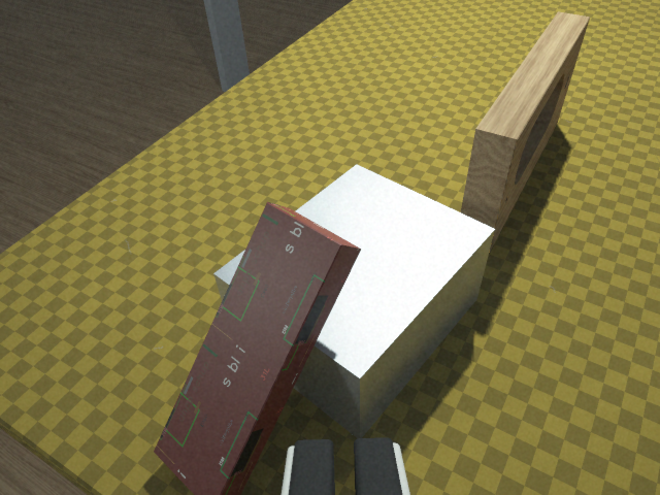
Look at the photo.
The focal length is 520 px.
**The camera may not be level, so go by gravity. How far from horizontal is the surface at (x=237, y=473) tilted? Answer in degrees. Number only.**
89

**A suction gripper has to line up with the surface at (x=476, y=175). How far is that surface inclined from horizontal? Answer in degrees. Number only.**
90

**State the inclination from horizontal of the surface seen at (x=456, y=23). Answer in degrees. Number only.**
0

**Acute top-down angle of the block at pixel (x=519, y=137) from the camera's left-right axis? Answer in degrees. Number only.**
59

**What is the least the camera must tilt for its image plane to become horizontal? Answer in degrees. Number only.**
45

